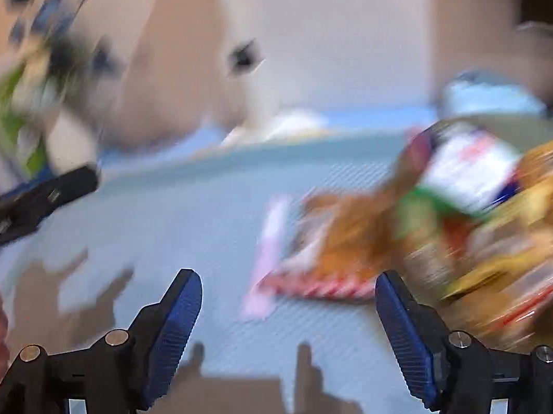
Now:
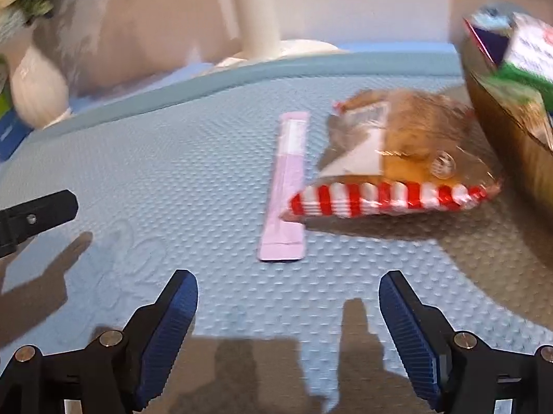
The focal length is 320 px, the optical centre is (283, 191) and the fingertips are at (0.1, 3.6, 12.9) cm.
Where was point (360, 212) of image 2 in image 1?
[311, 293]
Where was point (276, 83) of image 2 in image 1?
[266, 166]
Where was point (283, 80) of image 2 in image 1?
[270, 163]
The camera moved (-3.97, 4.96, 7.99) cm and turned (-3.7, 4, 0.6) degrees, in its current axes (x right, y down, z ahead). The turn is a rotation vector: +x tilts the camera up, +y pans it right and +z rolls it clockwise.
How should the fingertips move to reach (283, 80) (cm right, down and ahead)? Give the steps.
Match in image 1: (270, 163)
Lens distortion: too large to triangulate
Estimated depth: about 28.9 cm
Right of the camera: about 0.0 cm
Down from the camera: about -10.6 cm
Offset = (right, down, depth) - fingertips = (0.0, -10.6, 28.9) - (0.1, 3.6, 12.9) = (-0.1, -14.2, 16.0) cm
Between the fingers? no
